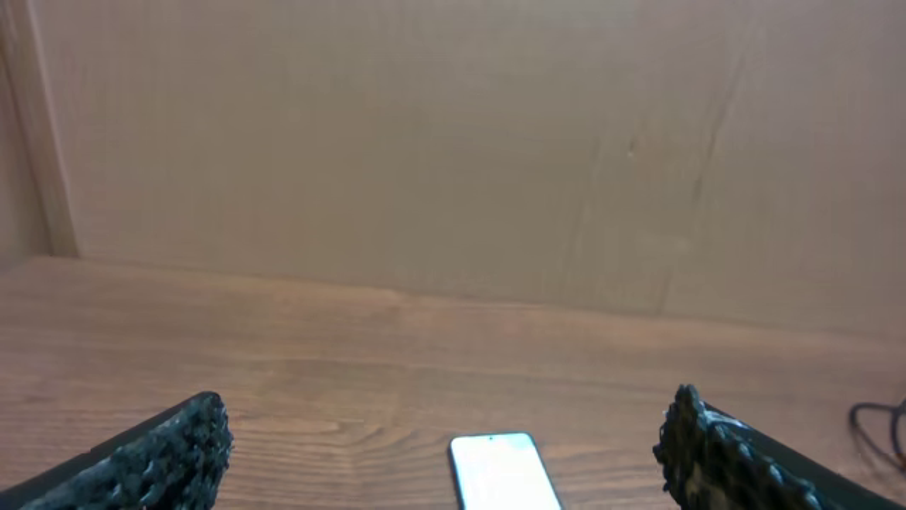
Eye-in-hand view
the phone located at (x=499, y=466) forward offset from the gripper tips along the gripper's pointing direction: 19 centimetres
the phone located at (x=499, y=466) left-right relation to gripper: right
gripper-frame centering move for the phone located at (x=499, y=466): 4 centimetres to the right; 25 centimetres down
